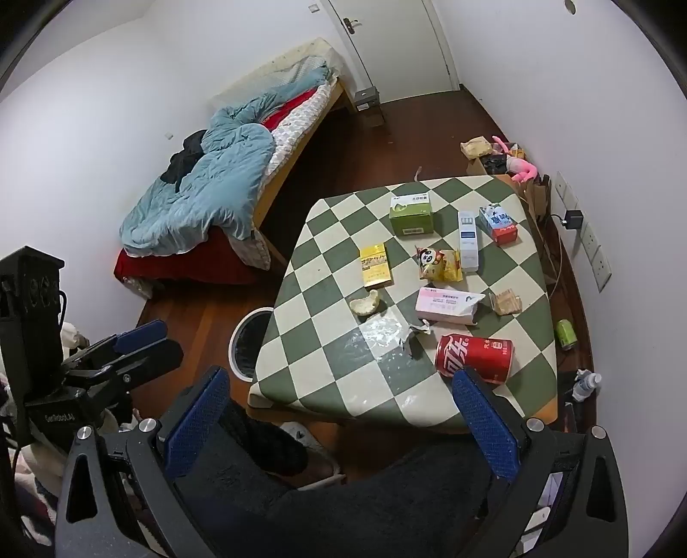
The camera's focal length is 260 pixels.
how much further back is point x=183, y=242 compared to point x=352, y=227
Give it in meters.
0.419
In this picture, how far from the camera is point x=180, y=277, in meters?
1.465
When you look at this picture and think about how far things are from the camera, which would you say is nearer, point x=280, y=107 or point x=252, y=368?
point x=252, y=368
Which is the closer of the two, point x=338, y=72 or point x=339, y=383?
point x=339, y=383
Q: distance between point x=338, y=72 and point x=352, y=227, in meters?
2.250
